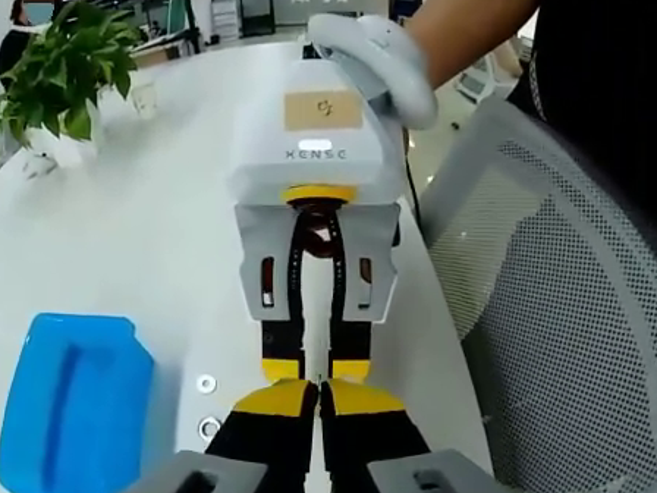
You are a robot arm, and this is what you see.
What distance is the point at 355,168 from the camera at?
About 0.094 metres

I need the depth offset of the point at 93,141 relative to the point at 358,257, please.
About 0.324 metres

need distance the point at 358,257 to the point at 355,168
About 0.070 metres

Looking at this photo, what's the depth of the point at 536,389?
About 0.179 metres

